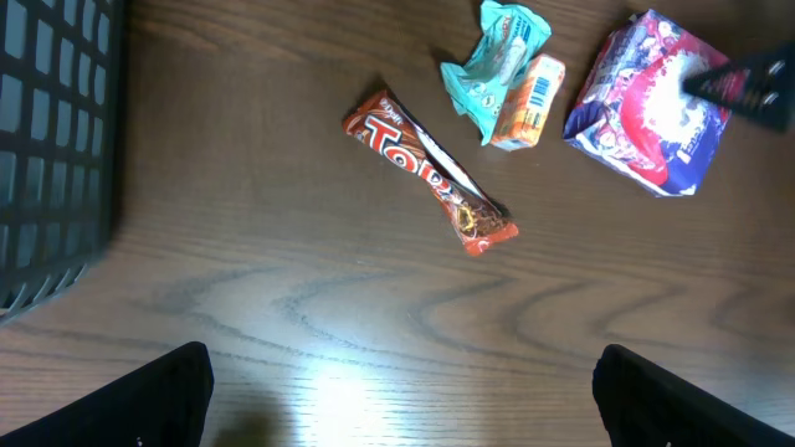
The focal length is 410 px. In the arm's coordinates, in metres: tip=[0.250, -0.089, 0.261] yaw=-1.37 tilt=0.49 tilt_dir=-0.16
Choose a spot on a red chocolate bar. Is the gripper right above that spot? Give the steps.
Red chocolate bar: pixel (381, 126)
Spot straight below the gripper: (343, 261)
Gap right in the image ≈ 0.027 m
Gap up in the image ≈ 0.114 m
Image right, in the arm's axes = (cos(yaw), sin(yaw)) = (cos(-1.37), sin(-1.37)) = (0.199, -0.980)
Image up, in the arm's axes = (-sin(yaw), cos(yaw)) = (0.980, 0.199)
Move = gap right × image right + gap up × image up = 0.027 × (0.199, -0.980) + 0.114 × (0.980, 0.199) = (0.117, -0.004) m
Target = tip + move = (0.250, -0.089) + (0.117, -0.004) = (0.367, -0.093) m
Distance to move = √(0.117² + (-0.004)²) = 0.117 m
Lined up (within 0.02 m)? 0.117 ≥ 0.02, so no
